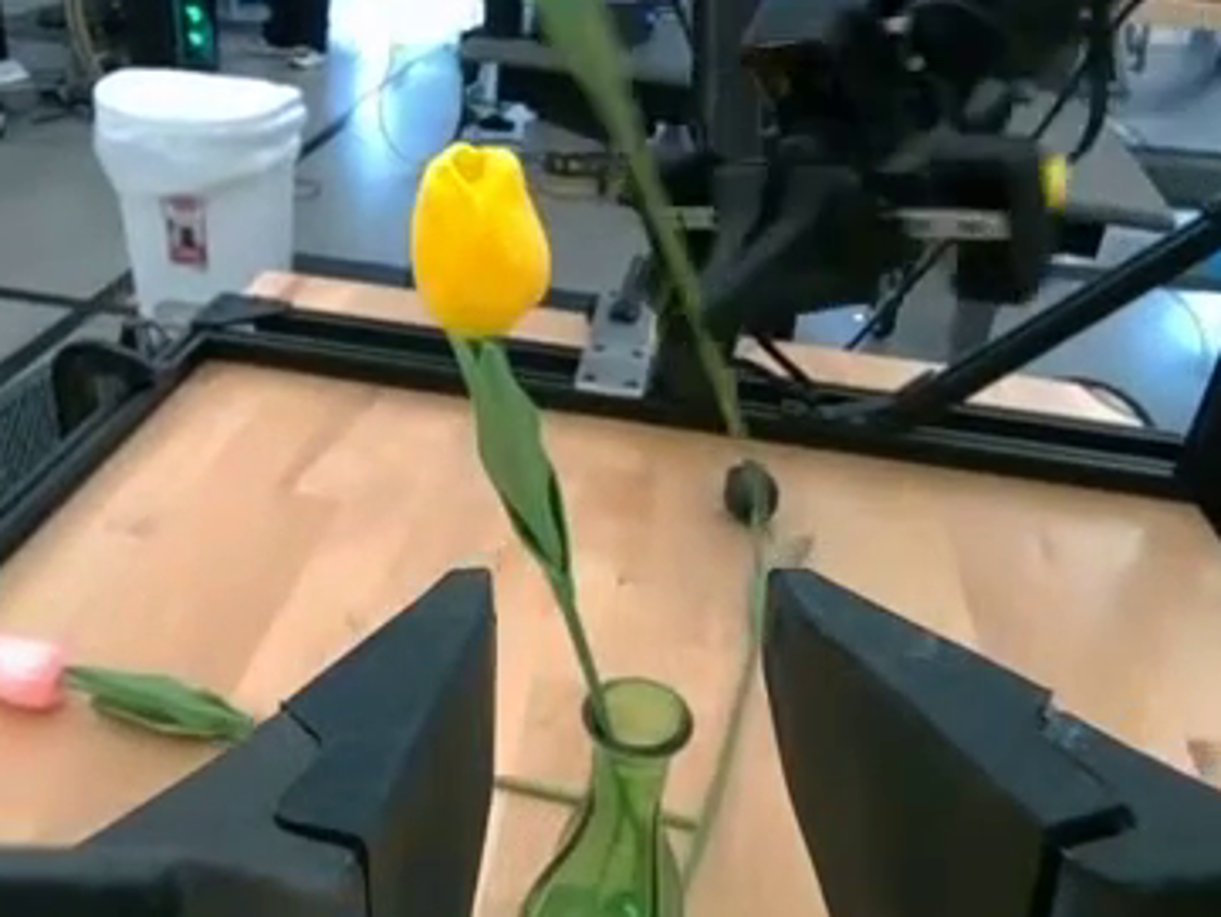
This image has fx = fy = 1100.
Pushing the leaf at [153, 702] leftward: does that bring it nearer the image centre? no
Which vertical edge of the picture, left or right, is nearest to the leaf? left
